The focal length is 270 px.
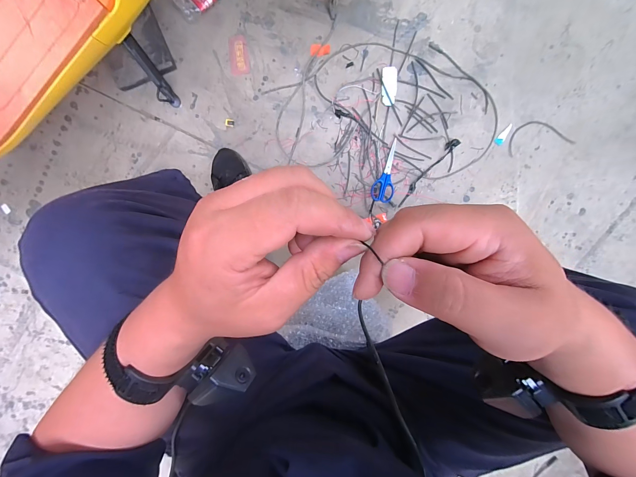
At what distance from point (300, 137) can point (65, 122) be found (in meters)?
0.626

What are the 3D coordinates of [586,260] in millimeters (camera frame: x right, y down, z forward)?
(736, 61, 744)

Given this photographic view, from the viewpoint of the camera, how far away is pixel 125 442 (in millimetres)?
215

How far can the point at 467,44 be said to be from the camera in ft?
2.249

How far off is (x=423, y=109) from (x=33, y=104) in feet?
2.758

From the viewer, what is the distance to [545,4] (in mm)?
667

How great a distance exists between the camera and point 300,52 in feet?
2.277

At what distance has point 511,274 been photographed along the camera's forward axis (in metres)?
0.120

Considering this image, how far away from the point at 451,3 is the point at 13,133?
3.308 ft

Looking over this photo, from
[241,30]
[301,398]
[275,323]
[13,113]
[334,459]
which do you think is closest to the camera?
[275,323]

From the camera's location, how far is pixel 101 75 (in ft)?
2.319

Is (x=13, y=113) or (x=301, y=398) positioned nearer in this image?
(x=301, y=398)

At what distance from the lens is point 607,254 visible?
0.739m

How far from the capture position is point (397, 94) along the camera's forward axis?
698 millimetres

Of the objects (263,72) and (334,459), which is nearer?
(334,459)

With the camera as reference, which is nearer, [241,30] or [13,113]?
[13,113]

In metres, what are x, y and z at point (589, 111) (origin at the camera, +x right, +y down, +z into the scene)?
(0.700, -0.328, 0.701)

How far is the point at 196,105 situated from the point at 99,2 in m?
0.259

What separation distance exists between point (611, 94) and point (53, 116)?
1448 millimetres

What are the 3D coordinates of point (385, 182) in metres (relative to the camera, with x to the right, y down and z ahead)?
(0.180, -0.148, 0.720)

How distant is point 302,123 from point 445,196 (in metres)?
0.430

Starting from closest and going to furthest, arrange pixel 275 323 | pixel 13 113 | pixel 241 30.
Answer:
pixel 275 323 → pixel 13 113 → pixel 241 30

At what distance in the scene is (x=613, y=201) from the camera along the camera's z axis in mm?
730
